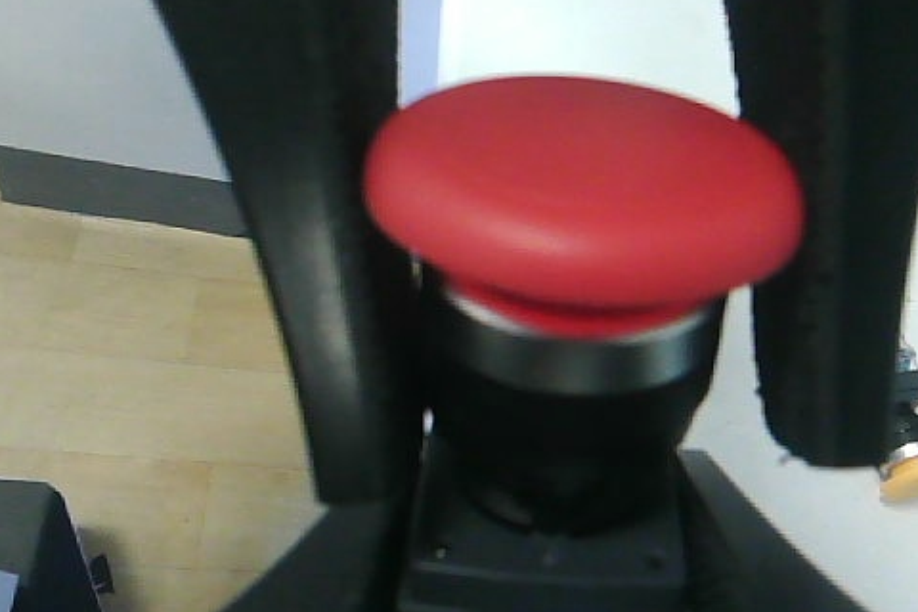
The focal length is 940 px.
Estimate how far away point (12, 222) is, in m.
1.116
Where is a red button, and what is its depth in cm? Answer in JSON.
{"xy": [591, 207], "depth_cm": 7.8}
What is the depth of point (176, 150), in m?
1.050
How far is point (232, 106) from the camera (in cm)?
8.3
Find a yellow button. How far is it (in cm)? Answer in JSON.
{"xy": [915, 477], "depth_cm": 42.5}
